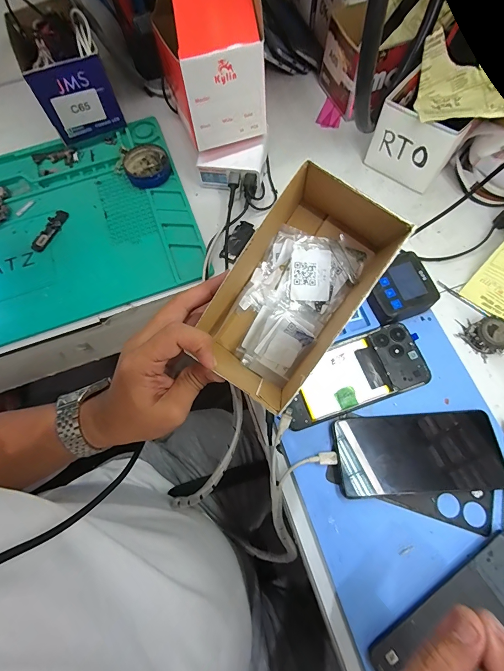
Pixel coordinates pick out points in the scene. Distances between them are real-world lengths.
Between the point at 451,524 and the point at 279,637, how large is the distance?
1.031 ft

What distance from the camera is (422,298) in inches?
14.78

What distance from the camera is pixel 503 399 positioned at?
1.224 ft

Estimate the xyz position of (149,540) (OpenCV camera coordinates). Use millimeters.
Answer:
(-100, 199, 326)

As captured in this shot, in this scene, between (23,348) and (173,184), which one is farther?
(173,184)

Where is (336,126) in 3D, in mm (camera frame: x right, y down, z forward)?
(130, -323, 518)

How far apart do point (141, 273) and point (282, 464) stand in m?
0.284

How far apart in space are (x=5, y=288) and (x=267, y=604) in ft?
1.864

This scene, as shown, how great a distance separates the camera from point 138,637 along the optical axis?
247 mm

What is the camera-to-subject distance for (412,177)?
0.453 metres

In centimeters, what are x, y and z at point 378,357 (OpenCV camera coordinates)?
(14.0, 2.4, 37.4)

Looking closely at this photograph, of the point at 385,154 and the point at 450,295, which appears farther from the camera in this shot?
the point at 385,154

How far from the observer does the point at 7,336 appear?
15.88 inches

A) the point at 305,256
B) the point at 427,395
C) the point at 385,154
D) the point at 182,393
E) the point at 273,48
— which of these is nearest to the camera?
the point at 182,393

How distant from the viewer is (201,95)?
0.380 m

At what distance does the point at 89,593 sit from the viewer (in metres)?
0.230

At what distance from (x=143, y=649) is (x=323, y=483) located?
194 mm

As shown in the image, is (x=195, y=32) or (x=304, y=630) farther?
(x=304, y=630)

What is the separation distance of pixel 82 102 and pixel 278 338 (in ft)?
1.388

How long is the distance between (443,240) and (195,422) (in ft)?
1.483

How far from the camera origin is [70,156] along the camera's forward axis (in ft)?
1.626

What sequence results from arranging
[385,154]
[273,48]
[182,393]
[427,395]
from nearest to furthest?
[182,393], [427,395], [385,154], [273,48]

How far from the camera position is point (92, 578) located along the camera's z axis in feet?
0.785
